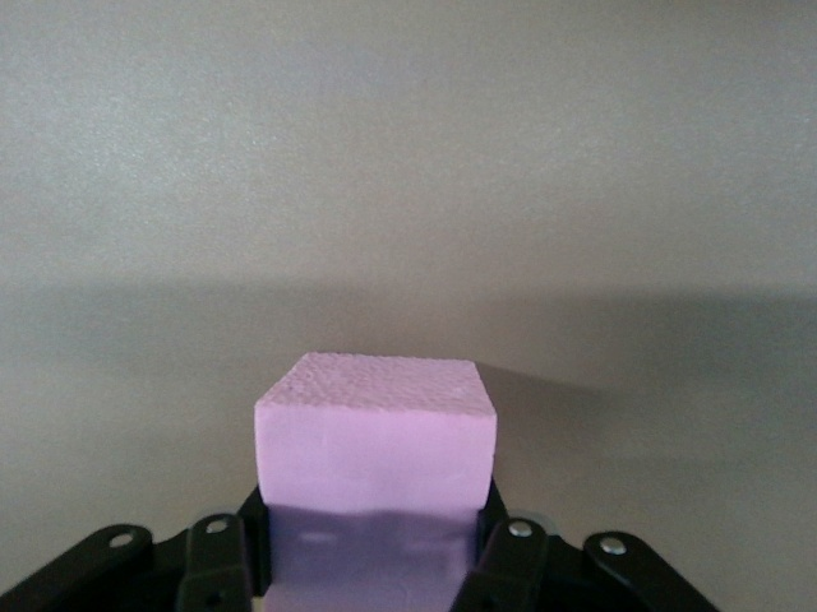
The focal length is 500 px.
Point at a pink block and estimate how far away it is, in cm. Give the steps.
Position in the image: (361, 434)
Edge pixels: (255, 431), (495, 437)
Apparent size = √((495 − 255)² + (437 − 431)²) = 240 px
Actual size ≈ 5.7 cm
Depth = focal length × actual size ÷ apparent size = 500 × 5.7 ÷ 240 = 11.9 cm
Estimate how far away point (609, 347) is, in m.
0.17
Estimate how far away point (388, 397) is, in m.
0.13
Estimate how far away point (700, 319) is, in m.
0.17
